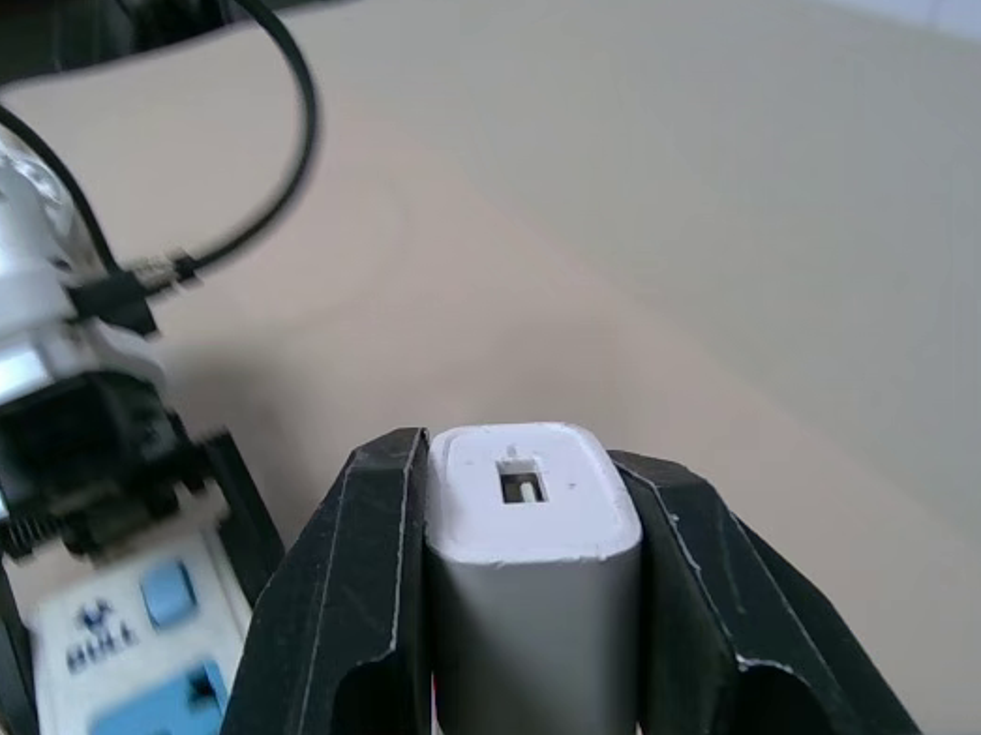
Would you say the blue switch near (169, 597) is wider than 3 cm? no
